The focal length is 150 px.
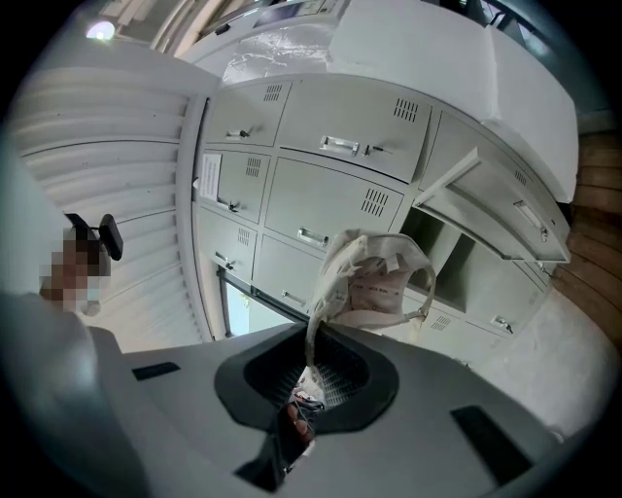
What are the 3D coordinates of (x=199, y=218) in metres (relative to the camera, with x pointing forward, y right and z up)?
(0.680, -0.620, 0.173)

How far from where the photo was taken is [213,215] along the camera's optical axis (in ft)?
2.074

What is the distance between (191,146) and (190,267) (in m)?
1.413

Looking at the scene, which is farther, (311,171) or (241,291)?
(241,291)

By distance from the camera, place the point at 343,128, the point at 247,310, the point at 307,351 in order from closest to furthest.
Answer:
1. the point at 307,351
2. the point at 343,128
3. the point at 247,310

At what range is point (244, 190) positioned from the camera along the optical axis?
52.5 centimetres

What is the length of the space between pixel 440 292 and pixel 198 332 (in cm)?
356.1

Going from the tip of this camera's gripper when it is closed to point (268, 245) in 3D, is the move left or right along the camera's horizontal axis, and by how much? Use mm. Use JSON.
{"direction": "left", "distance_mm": 168}

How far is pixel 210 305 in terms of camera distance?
198.4cm

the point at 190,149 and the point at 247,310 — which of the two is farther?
the point at 247,310

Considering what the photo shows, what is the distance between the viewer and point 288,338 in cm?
8.1

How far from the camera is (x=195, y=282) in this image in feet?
5.615

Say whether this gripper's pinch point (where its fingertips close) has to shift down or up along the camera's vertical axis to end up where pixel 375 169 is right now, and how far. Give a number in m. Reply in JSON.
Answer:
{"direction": "up", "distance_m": 0.272}

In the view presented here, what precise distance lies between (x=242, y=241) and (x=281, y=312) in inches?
52.34

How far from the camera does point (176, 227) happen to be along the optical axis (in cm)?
137.6

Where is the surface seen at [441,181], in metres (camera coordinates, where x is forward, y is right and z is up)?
(0.218, 0.255, 0.135)

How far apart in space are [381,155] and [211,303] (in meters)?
2.701

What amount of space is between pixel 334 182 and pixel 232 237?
1.669ft

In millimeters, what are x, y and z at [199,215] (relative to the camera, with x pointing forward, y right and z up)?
(672, -614, 187)

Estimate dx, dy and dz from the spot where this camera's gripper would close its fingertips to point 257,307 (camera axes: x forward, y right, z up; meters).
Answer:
(1.830, -0.784, -0.776)

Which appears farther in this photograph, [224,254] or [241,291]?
[241,291]

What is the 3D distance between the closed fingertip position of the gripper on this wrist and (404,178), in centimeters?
41.6

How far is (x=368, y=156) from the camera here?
1.123 feet

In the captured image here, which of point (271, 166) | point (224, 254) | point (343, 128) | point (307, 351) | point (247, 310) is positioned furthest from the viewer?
point (247, 310)

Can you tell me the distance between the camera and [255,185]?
19.81 inches

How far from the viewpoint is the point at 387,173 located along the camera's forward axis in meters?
0.346

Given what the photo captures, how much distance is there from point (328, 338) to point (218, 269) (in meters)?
2.338
